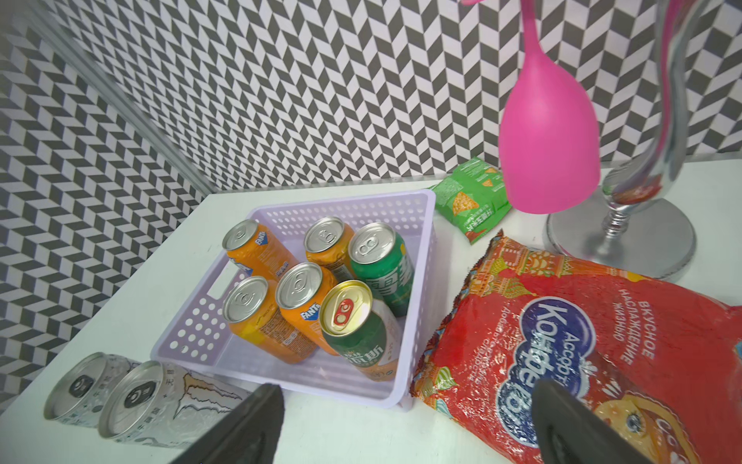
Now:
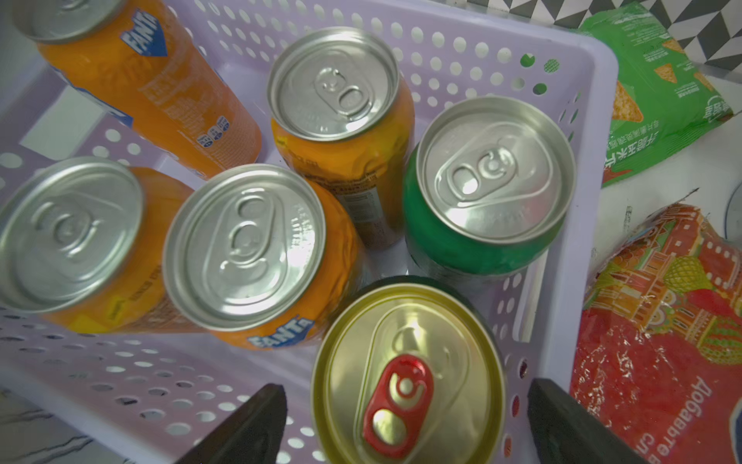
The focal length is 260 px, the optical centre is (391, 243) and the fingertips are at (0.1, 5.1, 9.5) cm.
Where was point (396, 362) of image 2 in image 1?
[342, 301]
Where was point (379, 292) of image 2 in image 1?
[337, 286]
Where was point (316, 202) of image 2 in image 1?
[319, 268]
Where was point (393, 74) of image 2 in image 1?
[341, 225]
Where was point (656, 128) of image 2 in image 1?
[487, 207]
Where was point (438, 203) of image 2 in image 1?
[356, 258]
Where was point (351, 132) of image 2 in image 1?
[330, 246]
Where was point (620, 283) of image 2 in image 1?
[474, 280]
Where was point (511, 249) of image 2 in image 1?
[380, 264]
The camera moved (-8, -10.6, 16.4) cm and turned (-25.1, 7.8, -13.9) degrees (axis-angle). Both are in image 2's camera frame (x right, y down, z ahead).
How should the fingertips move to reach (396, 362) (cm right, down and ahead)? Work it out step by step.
In image 1: (342, 301)
Lens distortion: small
With the camera's turn undone = (342, 301) rotated by (25.1, -7.8, 13.9) degrees = (304, 167)
Parallax in y = 167 - 362 = -195 px
Pixels from centre = 167 - 243 = -76 px
Depth = (focal length * move down - pixels from centre * move ahead) / parallax = (260 * (-10.6) - (-76) * 16.4) / (-195) = (-2756 - (-1246.4)) / (-195) = -1509.6 / (-195) = 7.7 cm
Right of the camera ~ 0.1 cm
Down from the camera ~ 3.3 cm
Offset = (right, down, depth) - fingertips = (0.1, 3.3, 7.7) - (0.1, 5.1, 9.5) = (0.0, -1.8, -1.8) cm
If I closed now, would that point be between the fingertips? no
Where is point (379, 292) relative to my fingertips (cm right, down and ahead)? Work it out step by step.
In image 1: (337, 286)
Lens distortion: small
With the camera's turn undone = (337, 286) rotated by (25.1, -7.8, 13.9) degrees = (301, 150)
Parallax in y = 150 - 292 = -142 px
Pixels from centre = 150 - 243 = -93 px
Depth = (focal length * move down - pixels from centre * move ahead) / parallax = (260 * (-10.6) - (-93) * 16.4) / (-142) = (-2756 - (-1525.2)) / (-142) = -1230.8 / (-142) = 8.7 cm
Right of the camera = (x - centre x) * depth / focal length = (379 - 391) * 8.7 / 260 = -0.4 cm
Down from the camera = (y - centre y) * depth / focal length = (292 - 243) * 8.7 / 260 = 1.6 cm
Offset = (right, down, depth) - fingertips = (-0.4, 1.6, 8.7) - (0.1, 5.1, 9.5) = (-0.5, -3.5, -0.8) cm
If I closed now, would that point be between the fingertips? no
